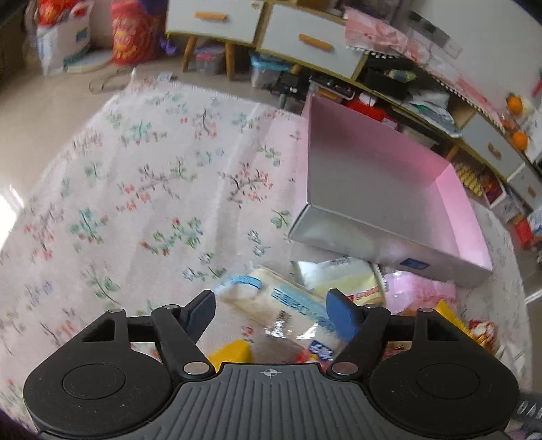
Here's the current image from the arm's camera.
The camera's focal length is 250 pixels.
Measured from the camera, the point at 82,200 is 18.4cm away.
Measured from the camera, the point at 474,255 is 24.2cm away.
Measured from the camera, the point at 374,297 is 19.4cm away.
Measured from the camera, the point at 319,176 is 26.4cm away.
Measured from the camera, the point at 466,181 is 104.3cm away.
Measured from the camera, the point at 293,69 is 83.0cm away.
